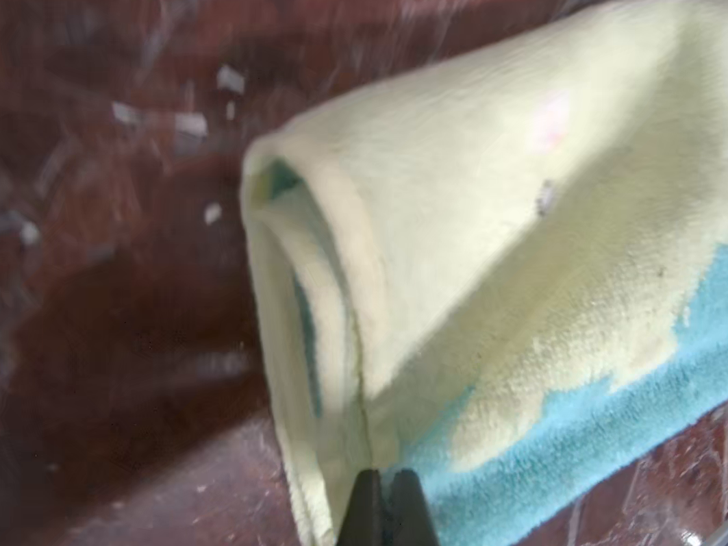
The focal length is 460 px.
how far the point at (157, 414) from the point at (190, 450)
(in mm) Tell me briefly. A straight line from the point at (157, 414) to the point at (190, 450) would be 12mm long.
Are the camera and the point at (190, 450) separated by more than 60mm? yes
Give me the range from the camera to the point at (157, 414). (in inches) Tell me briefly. Looking through the camera, the point at (157, 414) is about 4.1in away.
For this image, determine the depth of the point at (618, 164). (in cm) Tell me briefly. The camera is separated from the point at (618, 164) by 12.4cm.
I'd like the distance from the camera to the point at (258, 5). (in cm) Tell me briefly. From the lens, the point at (258, 5) is about 9.0cm away.
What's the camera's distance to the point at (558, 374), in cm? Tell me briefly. From the viewpoint of this photo, the point at (558, 374) is 11.1cm away.
